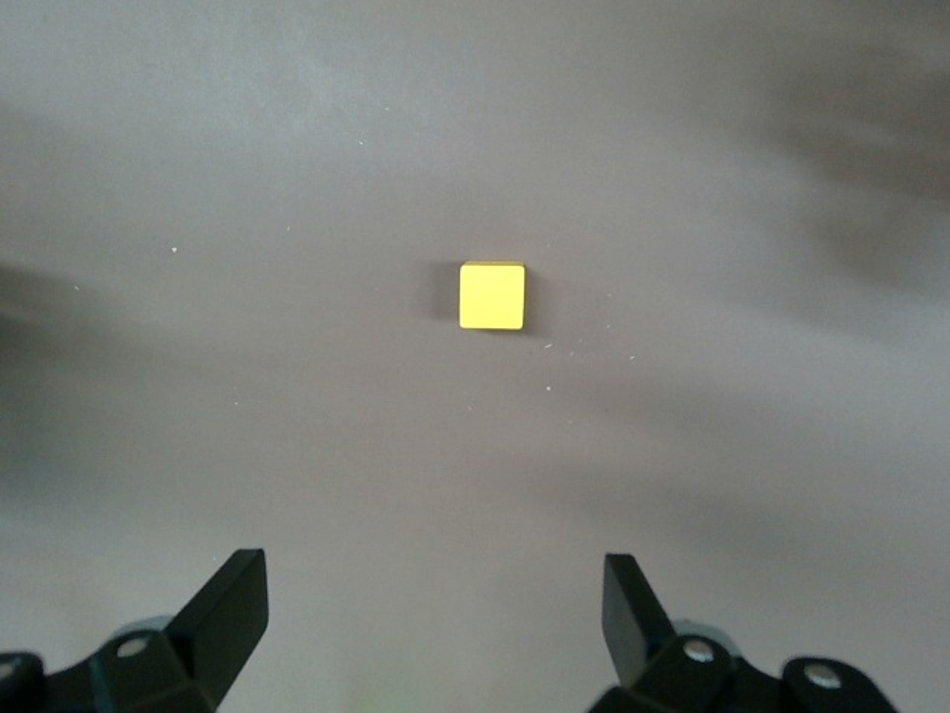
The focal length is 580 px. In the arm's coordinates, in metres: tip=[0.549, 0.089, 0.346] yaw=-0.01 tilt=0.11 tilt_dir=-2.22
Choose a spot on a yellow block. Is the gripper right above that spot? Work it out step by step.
Yellow block: at (490, 285)
Going straight down, the gripper lands at: (489, 343)
Gap right in the image ~ 0.002 m
Gap up in the image ~ 0.054 m
Image right, in the arm's axes = (cos(yaw), sin(yaw)) = (cos(-0.01), sin(-0.01)) = (1.000, -0.010)
Image up, in the arm's axes = (-sin(yaw), cos(yaw)) = (0.010, 1.000)
Move = gap right * image right + gap up * image up = 0.002 * (1.000, -0.010) + 0.054 * (0.010, 1.000) = (0.003, 0.054) m
New position = tip + move = (0.549, 0.089) + (0.003, 0.054) = (0.552, 0.143) m
Distance to move = sqrt(0.003**2 + 0.054**2) = 0.054 m
Lined up (within 0.02 m)? 0.054 >= 0.02, so no
